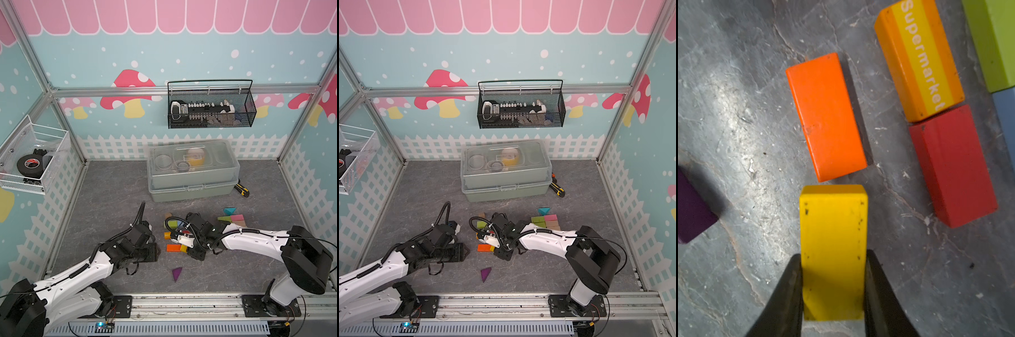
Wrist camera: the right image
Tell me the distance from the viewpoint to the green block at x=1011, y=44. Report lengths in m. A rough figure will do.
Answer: It's roughly 0.10 m from the lens.
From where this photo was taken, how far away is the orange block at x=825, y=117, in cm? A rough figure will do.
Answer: 10 cm.
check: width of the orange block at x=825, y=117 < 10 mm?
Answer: No
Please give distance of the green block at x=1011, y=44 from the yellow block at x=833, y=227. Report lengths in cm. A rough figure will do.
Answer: Somewhere around 13 cm.
